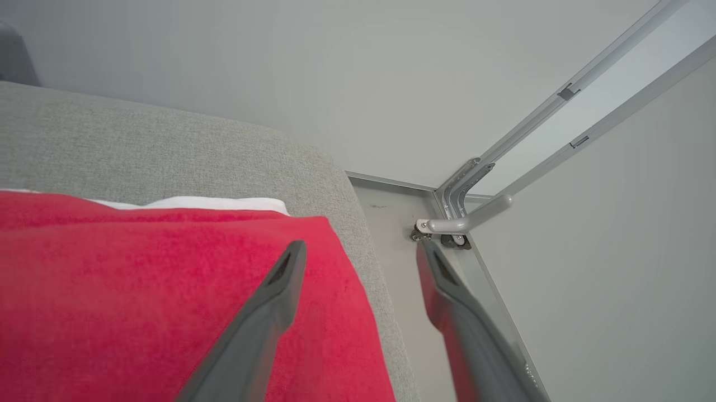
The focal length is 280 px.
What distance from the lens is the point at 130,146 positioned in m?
0.20

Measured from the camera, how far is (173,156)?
8.37 inches

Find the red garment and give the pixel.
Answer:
(139,301)

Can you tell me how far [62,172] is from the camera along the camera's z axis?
169 mm
